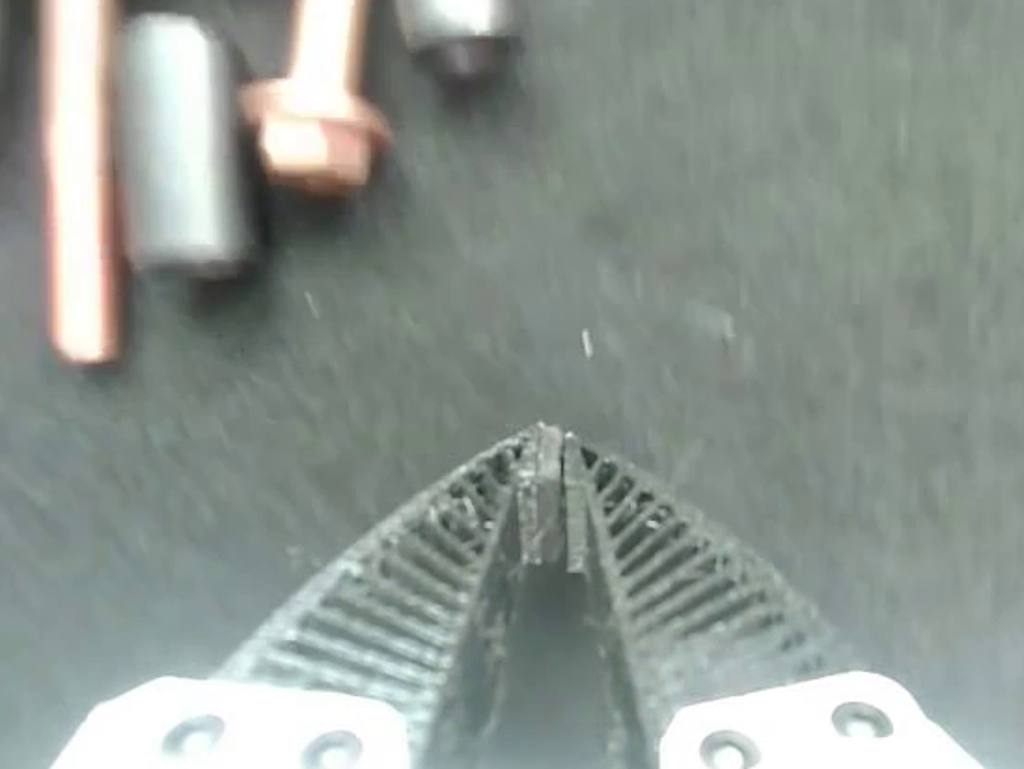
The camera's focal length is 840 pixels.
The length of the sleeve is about 4 cm.
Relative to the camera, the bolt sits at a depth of 13 cm.
